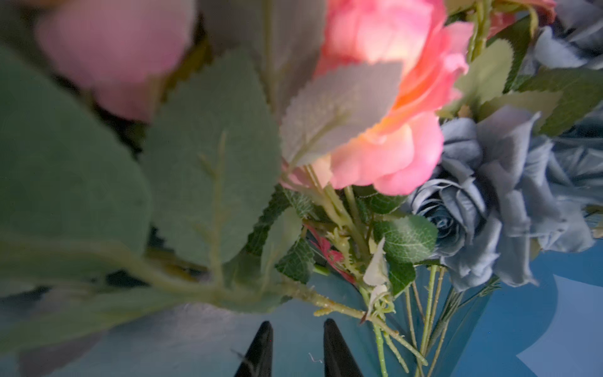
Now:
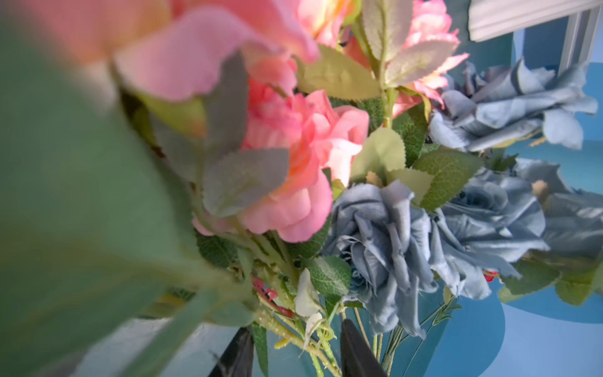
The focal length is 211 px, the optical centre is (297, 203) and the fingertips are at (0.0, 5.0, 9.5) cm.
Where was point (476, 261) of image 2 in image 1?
[591, 200]
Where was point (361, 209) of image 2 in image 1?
[450, 150]
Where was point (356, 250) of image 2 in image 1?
[446, 195]
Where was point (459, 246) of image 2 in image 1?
[570, 185]
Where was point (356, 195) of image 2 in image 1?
[447, 134]
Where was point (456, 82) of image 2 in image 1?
out of view
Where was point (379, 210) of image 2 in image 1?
[472, 149]
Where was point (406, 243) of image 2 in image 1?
[517, 178]
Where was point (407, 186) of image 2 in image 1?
[525, 109]
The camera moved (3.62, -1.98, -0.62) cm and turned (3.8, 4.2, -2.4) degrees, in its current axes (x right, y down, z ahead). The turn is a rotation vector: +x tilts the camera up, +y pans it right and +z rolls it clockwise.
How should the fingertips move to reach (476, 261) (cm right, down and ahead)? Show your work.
Same point in image 1: (591, 200)
Lens distortion: small
With the camera's turn undone = (591, 200) rotated by (-3.8, -4.2, 2.4) degrees = (550, 225)
Parallax in x = 550 - 476 = 74 px
Pixels from centre = 550 - 297 = 253 px
Depth = (focal length * move right - pixels from centre * move ahead) / parallax = (211 * 3.62 - 253 * (-0.62)) / 74 = (763.82 - (-156.86)) / 74 = 920.68 / 74 = 12.4 cm
Right of the camera: about 10.6 cm
Down from the camera: about 3.1 cm
From the fingertips = (right, down, depth) - fingertips = (10.6, 3.1, 12.4) - (0.0, 5.0, 9.5) = (10.6, -1.9, 2.9) cm
Between the fingers? no
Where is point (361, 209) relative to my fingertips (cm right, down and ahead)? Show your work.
Same point in image 1: (450, 150)
Lens distortion: small
With the camera's turn undone = (450, 150) rotated by (-3.8, -4.2, 2.4) degrees = (427, 173)
Parallax in x = 427 - 361 = 66 px
Pixels from centre = 427 - 297 = 130 px
Depth = (focal length * move right - pixels from centre * move ahead) / parallax = (211 * 3.62 - 130 * (-0.62)) / 66 = (763.82 - (-80.6)) / 66 = 844.42 / 66 = 12.8 cm
Right of the camera = (x - centre x) * depth / focal length = (361 - 297) * 12.8 / 211 = 3.9 cm
Down from the camera = (y - centre y) * depth / focal length = (209 - 203) * 12.8 / 211 = 0.4 cm
From the fingertips = (right, down, depth) - fingertips = (3.9, 0.4, 12.8) - (0.0, 5.0, 9.5) = (3.9, -4.6, 3.3) cm
Between the fingers? no
